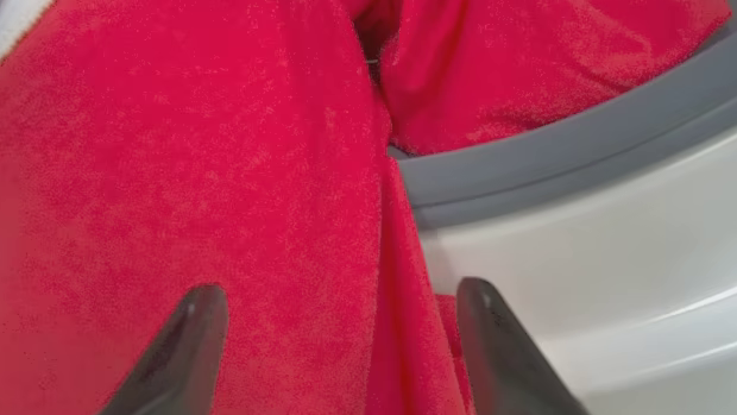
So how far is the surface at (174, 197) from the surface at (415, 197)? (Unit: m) 0.064 meters
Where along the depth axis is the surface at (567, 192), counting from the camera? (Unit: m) 0.163 meters
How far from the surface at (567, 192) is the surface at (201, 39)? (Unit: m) 0.104 meters
